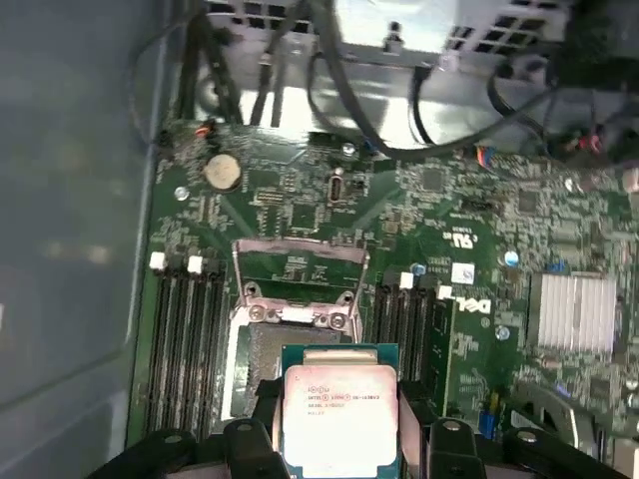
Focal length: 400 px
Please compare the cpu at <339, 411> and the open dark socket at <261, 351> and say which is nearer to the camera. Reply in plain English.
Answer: The cpu is closest.
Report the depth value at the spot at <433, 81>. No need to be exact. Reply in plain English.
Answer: 254 mm from the camera.
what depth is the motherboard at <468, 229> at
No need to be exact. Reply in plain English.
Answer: 237 mm.
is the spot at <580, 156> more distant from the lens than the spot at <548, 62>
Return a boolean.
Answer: true
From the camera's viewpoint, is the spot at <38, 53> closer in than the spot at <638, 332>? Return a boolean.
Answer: true
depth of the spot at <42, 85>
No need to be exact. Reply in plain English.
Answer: About 135 mm from the camera.
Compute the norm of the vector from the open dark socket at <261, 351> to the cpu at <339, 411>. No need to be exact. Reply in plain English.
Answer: Just about 91 mm.
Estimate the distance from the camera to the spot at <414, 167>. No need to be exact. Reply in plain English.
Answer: 238 mm.
